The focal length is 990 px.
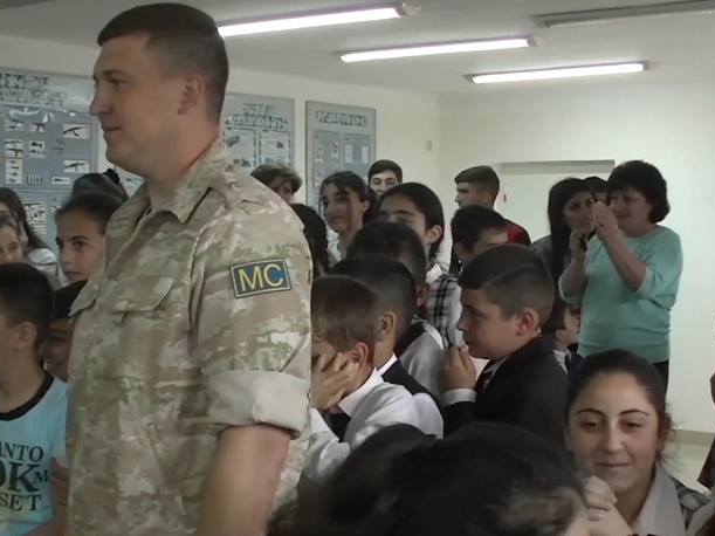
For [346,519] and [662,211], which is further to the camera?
[662,211]

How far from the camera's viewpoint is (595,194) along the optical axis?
4694 millimetres

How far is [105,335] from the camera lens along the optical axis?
55.1 inches

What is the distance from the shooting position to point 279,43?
6014mm

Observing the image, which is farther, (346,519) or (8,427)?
(8,427)

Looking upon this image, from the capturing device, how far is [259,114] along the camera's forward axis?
7.13m

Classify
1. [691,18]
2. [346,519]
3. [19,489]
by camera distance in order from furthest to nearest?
[691,18] > [19,489] > [346,519]

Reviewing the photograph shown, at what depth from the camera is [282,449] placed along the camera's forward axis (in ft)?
4.23

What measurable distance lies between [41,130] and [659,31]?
3607mm

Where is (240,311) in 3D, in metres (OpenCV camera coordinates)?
(-0.15, 0.06, 1.28)

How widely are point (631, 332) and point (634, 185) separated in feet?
1.99

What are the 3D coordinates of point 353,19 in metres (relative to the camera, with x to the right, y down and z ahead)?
(-0.02, -1.29, 5.16)

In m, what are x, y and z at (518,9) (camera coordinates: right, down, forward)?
(0.81, -1.30, 5.04)

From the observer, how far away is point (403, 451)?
0.82 m

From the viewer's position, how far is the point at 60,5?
4.74m

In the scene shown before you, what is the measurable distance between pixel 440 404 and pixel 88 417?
123 centimetres

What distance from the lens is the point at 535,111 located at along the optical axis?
8.41 m

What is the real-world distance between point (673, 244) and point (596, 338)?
1.62 ft

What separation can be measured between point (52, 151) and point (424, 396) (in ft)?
13.6

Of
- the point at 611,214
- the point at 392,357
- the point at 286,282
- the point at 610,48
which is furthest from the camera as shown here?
the point at 610,48

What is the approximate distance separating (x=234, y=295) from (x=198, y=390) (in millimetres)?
151

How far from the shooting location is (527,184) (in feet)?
28.1
